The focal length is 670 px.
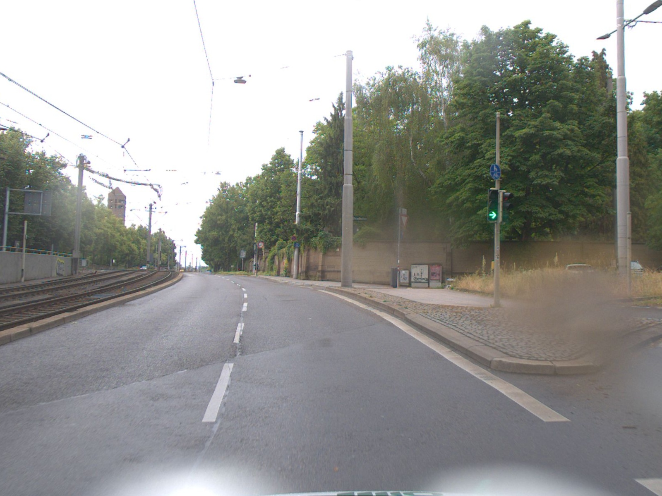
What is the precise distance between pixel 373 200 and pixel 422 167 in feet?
14.7

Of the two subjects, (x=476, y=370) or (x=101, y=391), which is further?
(x=476, y=370)

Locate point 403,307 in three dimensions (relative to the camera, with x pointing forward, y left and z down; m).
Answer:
(14.96, -1.63, 1.27)

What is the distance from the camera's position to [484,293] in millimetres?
23258

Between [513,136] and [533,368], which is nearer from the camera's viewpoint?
[533,368]

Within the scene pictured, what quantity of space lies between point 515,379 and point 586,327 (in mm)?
3718

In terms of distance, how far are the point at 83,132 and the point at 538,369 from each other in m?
24.9

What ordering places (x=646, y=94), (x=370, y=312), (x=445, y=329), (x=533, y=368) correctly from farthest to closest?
(x=646, y=94) → (x=370, y=312) → (x=445, y=329) → (x=533, y=368)

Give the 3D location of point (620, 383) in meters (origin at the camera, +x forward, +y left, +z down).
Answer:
(7.44, -3.26, 1.46)

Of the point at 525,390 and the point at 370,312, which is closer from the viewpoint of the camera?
the point at 525,390

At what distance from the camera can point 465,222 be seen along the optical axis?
3931cm

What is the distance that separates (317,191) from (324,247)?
247 inches

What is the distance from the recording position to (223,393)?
7073mm

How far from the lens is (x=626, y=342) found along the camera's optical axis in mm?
9347

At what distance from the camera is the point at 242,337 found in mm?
11180

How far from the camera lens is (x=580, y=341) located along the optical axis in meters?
9.36

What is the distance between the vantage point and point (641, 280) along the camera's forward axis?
21.2m

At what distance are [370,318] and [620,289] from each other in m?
9.25

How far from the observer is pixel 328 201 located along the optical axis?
46.9m

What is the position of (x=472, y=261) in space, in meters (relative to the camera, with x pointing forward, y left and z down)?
(43.90, -9.36, 0.83)

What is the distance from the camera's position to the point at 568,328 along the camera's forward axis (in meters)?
10.7

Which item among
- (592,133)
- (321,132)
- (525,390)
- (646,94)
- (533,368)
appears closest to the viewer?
(525,390)

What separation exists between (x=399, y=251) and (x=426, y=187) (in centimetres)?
596
